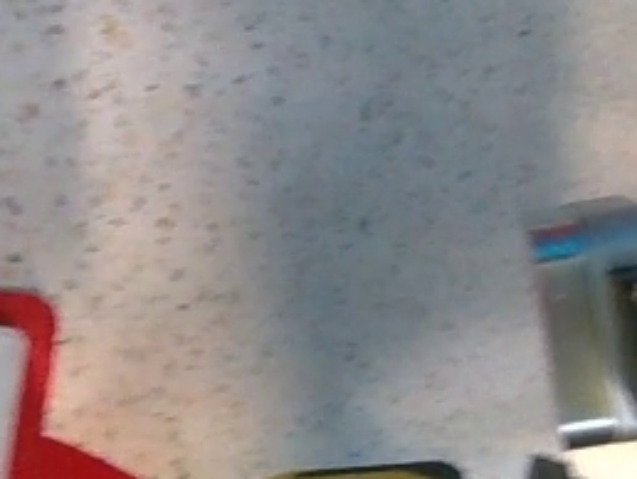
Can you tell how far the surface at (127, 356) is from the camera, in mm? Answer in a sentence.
That's 219mm.
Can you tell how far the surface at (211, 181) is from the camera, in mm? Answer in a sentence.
That's 232mm.
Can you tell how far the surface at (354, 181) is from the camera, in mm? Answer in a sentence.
That's 271mm.
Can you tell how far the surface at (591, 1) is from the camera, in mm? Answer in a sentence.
That's 359mm.
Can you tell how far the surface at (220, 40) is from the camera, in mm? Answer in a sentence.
That's 230mm.
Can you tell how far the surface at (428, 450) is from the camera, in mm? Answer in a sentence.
That's 312mm.
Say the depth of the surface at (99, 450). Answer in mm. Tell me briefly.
About 216mm from the camera.
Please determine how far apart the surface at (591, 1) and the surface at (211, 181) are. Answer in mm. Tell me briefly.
Just about 196mm.
